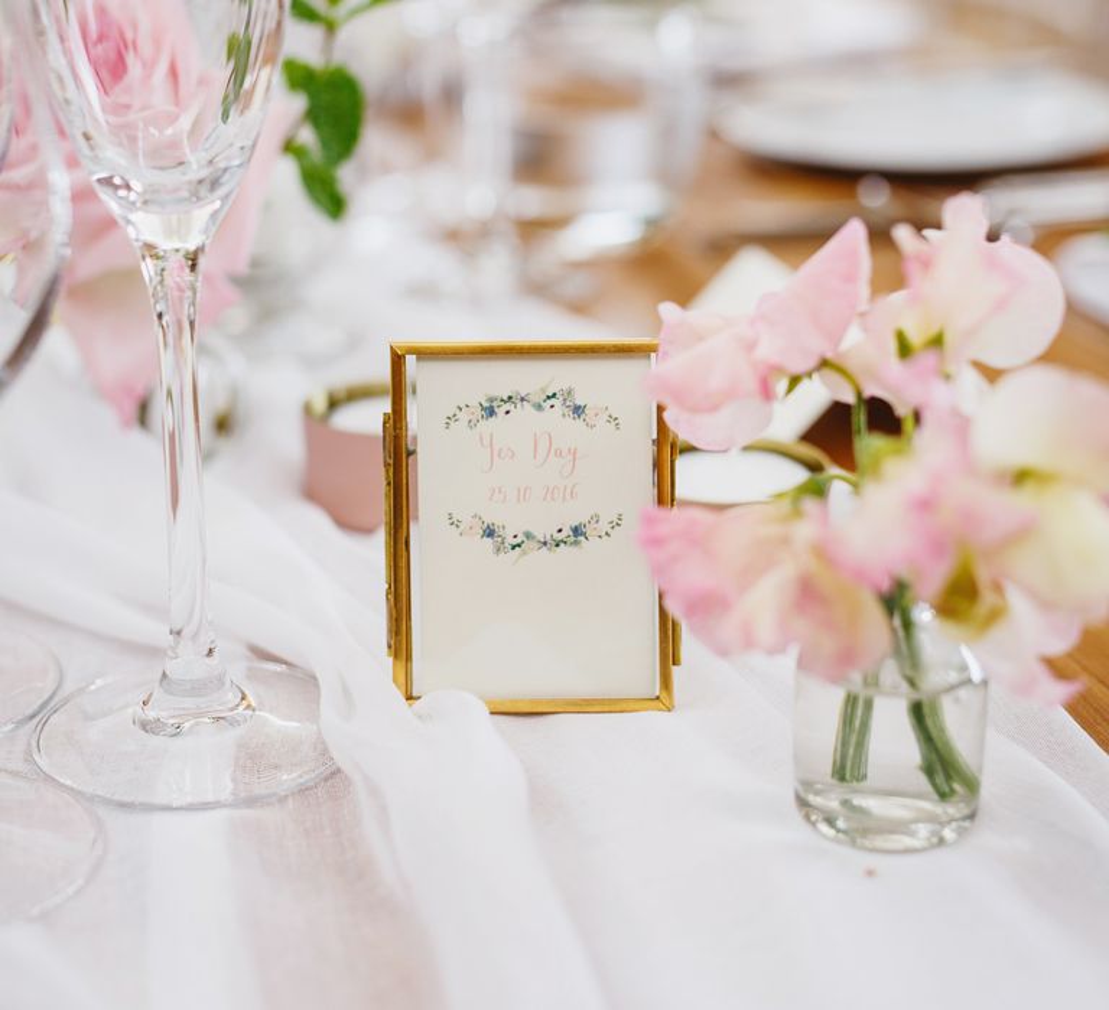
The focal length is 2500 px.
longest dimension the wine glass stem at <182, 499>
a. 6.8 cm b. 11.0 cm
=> b.
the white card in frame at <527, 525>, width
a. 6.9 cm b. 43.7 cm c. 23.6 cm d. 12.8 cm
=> a.
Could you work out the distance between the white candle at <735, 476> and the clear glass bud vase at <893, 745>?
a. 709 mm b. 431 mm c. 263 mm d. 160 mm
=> d.
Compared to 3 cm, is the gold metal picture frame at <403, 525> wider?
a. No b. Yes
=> b.
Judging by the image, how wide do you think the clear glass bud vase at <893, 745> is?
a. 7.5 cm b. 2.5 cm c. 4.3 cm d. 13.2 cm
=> c.
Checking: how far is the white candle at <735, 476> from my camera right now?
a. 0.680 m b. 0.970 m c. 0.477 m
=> a.
